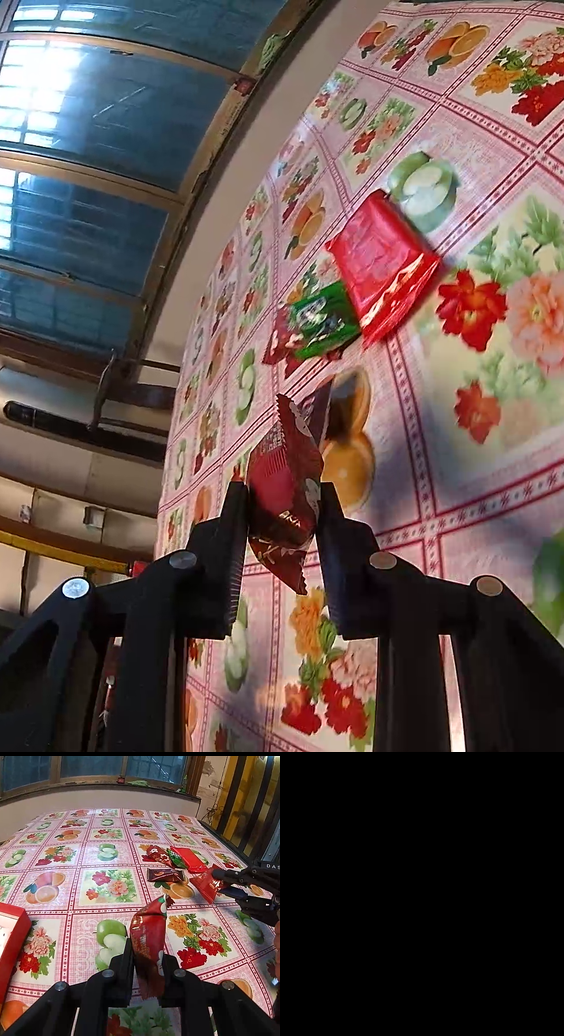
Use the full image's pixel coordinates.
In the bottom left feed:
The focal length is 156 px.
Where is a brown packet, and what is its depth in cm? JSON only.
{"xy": [165, 875], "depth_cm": 29.2}
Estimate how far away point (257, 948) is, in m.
0.203
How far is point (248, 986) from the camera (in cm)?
15.4
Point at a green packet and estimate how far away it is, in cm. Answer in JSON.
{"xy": [176, 858], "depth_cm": 32.9}
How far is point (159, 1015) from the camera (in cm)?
12.7
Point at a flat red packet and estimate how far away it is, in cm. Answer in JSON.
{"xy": [192, 859], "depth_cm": 35.5}
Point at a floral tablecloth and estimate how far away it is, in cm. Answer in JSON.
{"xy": [106, 883], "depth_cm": 26.3}
